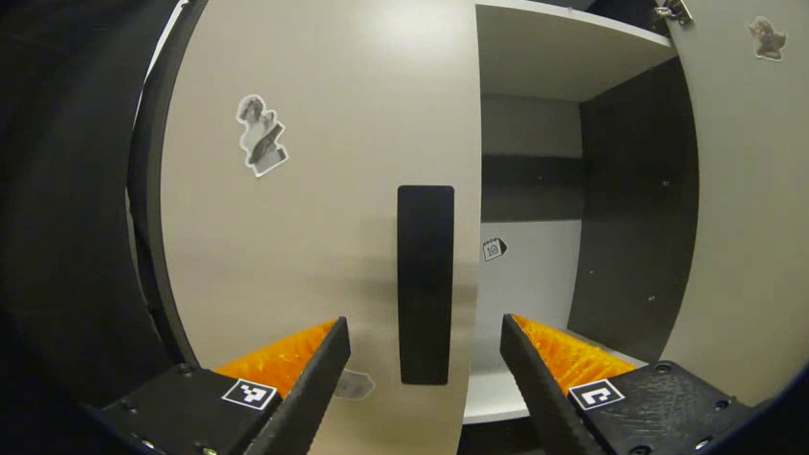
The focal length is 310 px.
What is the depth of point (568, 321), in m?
0.487
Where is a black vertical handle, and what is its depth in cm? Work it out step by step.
Pixel: (425, 285)
Edges: (397, 285), (452, 286)
Apparent size = sqrt((452 - 397)^2 + (286 - 285)^2) = 55 px
Actual size: about 2.9 cm
Distance from the camera = focal length * actual size / apparent size = 310 * 2.9 / 55 = 16.3 cm
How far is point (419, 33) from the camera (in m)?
0.189
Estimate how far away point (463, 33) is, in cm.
19.1
